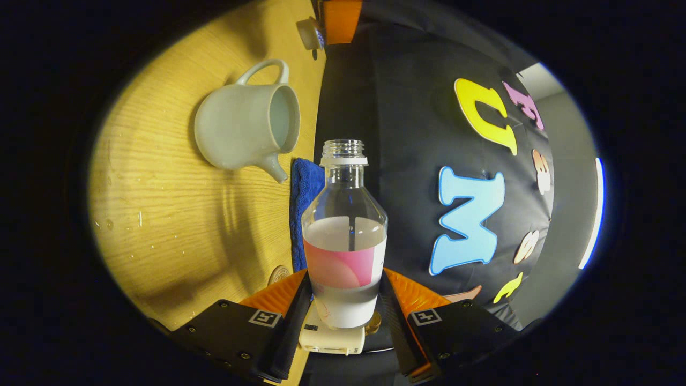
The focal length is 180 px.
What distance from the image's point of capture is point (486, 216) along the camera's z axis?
40.4 centimetres

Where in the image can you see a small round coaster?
[278, 274]

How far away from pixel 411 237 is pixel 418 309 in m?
0.388

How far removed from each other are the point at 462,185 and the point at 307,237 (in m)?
0.476

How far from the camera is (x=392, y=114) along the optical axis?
1.332 ft

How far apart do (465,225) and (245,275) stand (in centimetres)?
55.1

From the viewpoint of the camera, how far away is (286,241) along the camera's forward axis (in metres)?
0.291

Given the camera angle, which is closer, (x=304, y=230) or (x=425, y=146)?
(x=304, y=230)

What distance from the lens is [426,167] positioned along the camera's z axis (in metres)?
0.407

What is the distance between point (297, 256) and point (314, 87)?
0.500 m

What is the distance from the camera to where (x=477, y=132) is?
0.379m

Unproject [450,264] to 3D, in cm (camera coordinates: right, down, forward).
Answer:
(34.3, 24.2, 42.5)

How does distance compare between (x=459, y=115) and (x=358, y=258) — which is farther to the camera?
(x=459, y=115)

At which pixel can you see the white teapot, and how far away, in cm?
(246, 128), 8.6 cm

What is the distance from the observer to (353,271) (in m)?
0.097

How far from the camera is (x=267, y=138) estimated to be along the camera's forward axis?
0.094 meters

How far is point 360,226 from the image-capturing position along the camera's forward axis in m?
0.095

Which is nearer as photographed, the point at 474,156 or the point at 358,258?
the point at 358,258

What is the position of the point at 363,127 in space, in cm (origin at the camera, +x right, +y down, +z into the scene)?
(5.1, -21.3, 41.9)
